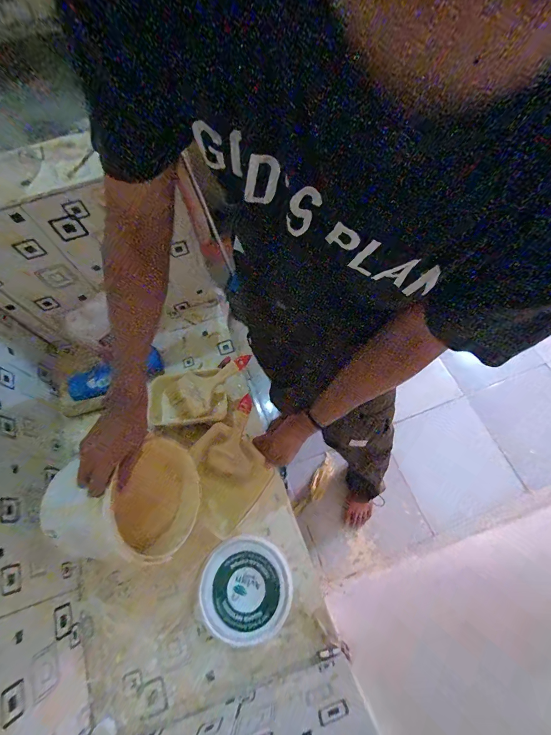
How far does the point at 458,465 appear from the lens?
1.25 metres

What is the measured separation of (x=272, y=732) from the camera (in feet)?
1.36

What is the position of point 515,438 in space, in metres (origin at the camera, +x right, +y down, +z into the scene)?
(1.005, 0.298, 1.337)

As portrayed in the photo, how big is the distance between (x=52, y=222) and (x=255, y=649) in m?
0.83

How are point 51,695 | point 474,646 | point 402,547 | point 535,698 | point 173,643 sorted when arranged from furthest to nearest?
point 402,547 → point 474,646 → point 535,698 → point 173,643 → point 51,695

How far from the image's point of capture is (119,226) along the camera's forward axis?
422 mm

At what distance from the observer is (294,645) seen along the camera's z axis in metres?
0.57

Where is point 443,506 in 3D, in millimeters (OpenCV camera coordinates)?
(613, 505, 1160)

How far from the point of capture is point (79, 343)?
0.77 m

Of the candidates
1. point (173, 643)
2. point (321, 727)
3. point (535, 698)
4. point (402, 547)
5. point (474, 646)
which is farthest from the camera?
point (402, 547)

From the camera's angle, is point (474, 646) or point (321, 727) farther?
point (474, 646)

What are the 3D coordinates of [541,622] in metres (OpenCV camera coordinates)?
(0.647, 0.619, 0.775)

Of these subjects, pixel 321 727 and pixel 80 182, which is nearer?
pixel 321 727

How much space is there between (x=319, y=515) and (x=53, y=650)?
79.6 cm

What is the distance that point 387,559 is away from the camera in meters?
1.04

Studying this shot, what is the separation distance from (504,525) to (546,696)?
0.48 m

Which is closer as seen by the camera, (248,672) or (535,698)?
(248,672)

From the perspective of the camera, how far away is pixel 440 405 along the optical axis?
1.30m

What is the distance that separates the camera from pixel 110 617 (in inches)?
23.69

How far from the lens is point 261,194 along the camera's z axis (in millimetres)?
281

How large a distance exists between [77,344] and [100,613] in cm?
56.7

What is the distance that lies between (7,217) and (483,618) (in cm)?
140.9

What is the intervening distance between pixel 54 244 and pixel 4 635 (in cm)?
62.8
